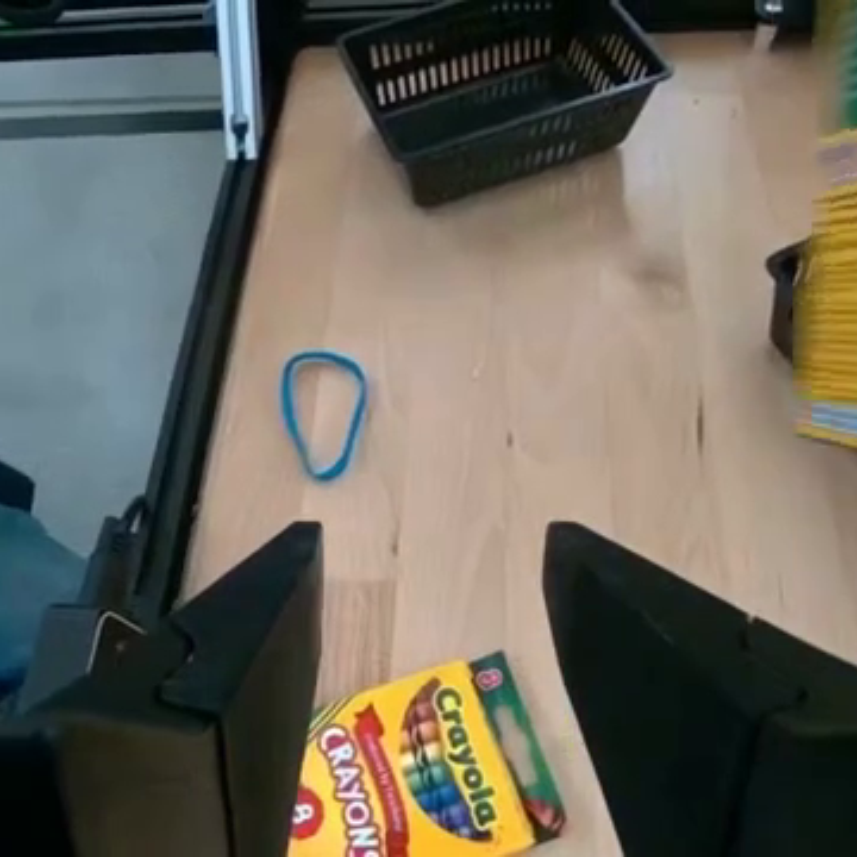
jaw tips to the yellow-green crayon box at pixel 424,774 forward along the gripper's pointing direction - 0.131 m
